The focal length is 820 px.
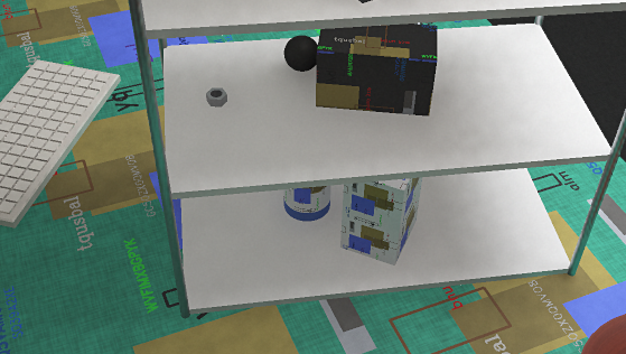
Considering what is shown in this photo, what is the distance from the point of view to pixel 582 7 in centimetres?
70.0

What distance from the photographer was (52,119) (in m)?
1.130

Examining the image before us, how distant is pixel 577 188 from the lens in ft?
3.511

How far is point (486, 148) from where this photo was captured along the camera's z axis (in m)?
0.838

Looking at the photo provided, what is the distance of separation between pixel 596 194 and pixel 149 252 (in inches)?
20.26

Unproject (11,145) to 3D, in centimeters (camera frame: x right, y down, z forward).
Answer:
(-39.1, -4.1, 109.1)

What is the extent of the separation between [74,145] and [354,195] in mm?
421

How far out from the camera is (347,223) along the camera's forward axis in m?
0.947

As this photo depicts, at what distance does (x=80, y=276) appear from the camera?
958mm

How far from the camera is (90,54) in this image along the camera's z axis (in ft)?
4.148

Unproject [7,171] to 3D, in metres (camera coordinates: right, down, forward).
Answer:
(-0.384, -0.006, 1.056)

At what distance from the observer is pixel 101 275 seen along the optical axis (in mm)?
959

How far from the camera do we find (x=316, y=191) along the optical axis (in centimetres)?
97.7

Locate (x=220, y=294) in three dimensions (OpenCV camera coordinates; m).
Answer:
(-0.104, 0.132, 0.930)
